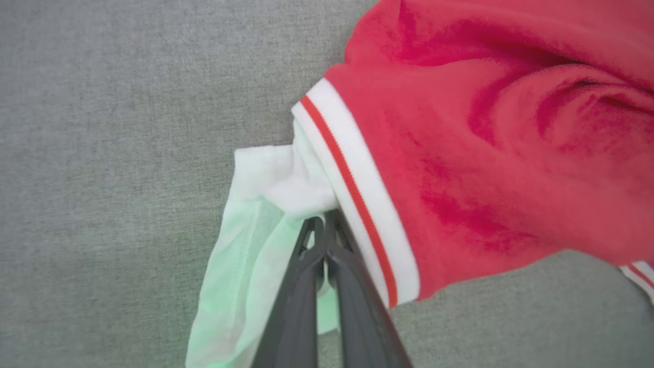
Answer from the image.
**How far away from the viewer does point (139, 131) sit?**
Roughly 11.8 cm from the viewpoint.

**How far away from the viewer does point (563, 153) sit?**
Roughly 12.7 cm from the viewpoint.

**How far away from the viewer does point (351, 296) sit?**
Roughly 6.4 cm from the viewpoint.

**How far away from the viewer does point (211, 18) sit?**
Roughly 13.5 cm from the viewpoint.

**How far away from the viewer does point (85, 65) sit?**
Roughly 12.5 cm from the viewpoint.

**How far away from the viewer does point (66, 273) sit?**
Roughly 10.7 cm from the viewpoint.

